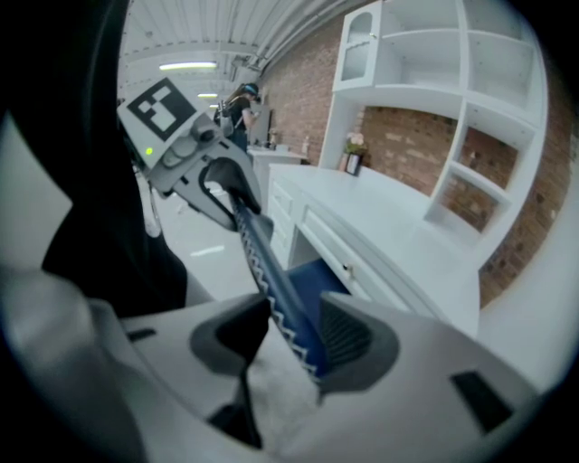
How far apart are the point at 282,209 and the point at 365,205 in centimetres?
40.3

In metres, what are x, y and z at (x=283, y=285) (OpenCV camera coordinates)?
(-0.009, 0.042, 0.095)

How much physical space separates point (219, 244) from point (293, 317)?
4.326ft

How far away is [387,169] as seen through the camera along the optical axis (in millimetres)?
753

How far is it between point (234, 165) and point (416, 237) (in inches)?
18.79

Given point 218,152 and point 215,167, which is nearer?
point 218,152

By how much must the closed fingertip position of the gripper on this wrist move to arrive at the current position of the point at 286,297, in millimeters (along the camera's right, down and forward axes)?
(0, -5, -19)

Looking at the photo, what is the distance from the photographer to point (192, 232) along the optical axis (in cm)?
121.1

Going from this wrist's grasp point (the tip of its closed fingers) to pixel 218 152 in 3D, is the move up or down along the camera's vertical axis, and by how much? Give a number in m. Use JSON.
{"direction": "up", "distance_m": 0.149}

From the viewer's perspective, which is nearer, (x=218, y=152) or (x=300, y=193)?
(x=218, y=152)

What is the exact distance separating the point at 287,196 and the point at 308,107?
1419 millimetres

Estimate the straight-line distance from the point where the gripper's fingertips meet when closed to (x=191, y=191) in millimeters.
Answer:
146

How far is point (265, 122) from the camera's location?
218.5cm

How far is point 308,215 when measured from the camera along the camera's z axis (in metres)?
0.485

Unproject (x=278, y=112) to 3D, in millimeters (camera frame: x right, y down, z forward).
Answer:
(-309, -1980, 1898)

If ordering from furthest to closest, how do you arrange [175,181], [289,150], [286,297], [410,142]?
[289,150] → [410,142] → [175,181] → [286,297]

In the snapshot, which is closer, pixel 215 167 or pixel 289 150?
pixel 215 167

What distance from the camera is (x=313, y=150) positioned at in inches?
54.10

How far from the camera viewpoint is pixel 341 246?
357 mm

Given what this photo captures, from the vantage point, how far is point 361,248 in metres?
0.301

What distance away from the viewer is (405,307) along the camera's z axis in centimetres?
20.7

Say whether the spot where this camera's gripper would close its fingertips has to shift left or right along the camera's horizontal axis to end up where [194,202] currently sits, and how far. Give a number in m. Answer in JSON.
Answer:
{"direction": "left", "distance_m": 0.107}

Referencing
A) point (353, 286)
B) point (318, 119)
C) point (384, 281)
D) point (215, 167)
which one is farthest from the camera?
point (318, 119)

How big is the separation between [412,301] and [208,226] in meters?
1.663

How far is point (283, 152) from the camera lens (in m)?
1.619

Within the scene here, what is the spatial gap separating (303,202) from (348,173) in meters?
0.623

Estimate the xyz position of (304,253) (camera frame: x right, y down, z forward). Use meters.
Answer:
(0.046, 0.144, 0.744)
